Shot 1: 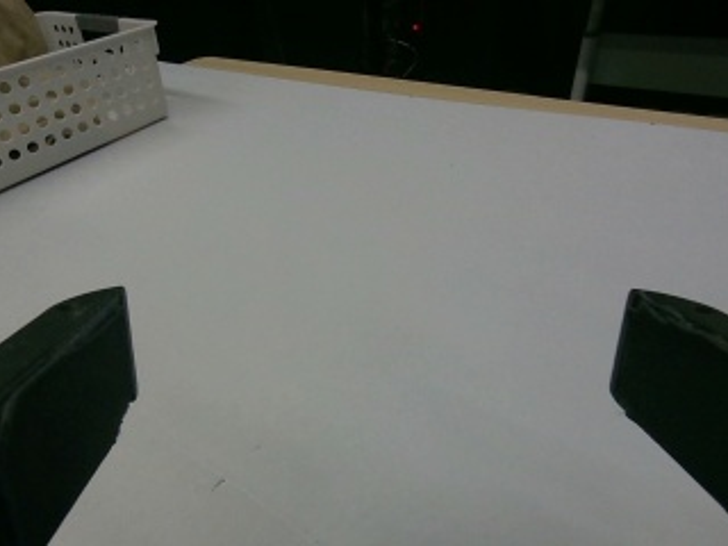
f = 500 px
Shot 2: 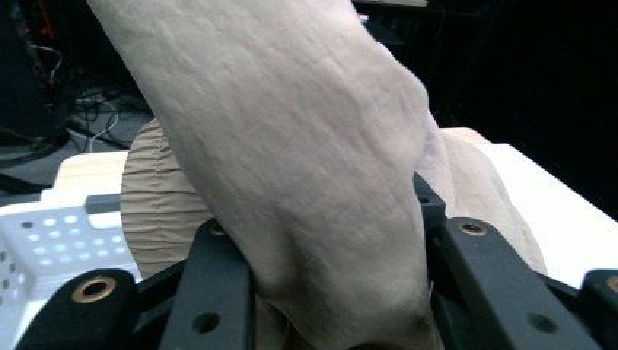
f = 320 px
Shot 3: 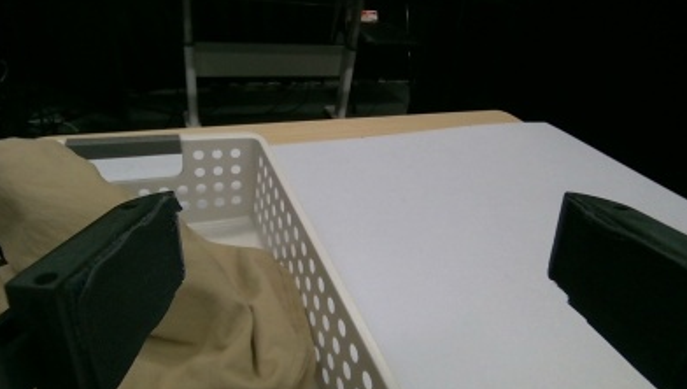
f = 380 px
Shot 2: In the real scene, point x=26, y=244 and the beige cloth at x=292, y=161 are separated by 315 mm, point to point.
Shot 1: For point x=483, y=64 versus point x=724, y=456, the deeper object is point x=483, y=64.
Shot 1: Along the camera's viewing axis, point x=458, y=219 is 298 mm out.
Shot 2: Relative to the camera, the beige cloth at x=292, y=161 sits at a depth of 63 mm.
